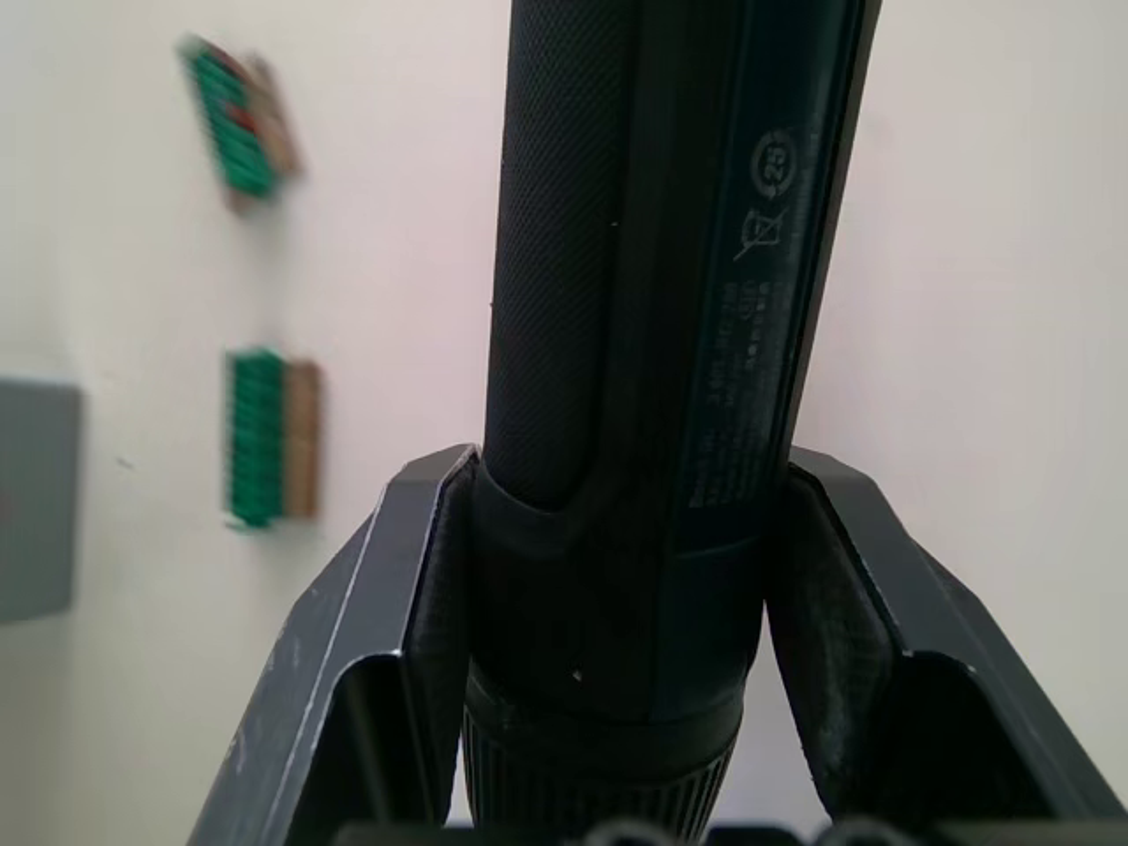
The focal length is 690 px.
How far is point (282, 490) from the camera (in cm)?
18.6
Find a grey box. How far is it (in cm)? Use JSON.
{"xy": [41, 400], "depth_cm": 21.7}
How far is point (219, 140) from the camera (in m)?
0.18
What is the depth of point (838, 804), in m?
0.07
